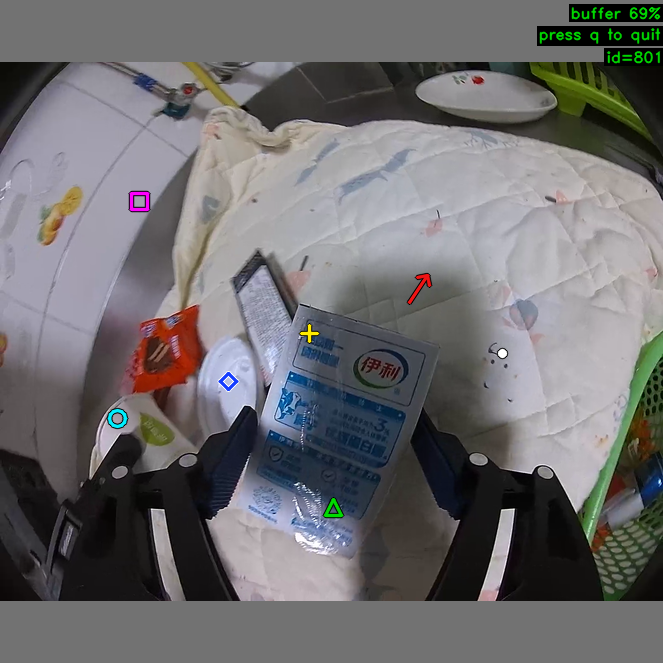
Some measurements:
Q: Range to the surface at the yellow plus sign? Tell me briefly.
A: Roughly 106 mm.
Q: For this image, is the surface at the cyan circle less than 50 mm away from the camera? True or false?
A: false
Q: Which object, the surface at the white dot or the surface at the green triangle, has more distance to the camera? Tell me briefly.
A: The surface at the white dot is further.
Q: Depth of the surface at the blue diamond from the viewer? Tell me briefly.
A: Roughly 219 mm.
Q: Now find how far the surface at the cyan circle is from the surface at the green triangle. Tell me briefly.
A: About 155 mm.
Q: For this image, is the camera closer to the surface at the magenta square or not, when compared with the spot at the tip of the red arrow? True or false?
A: false
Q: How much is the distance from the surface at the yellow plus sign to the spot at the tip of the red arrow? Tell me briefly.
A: Around 88 mm, point to point.
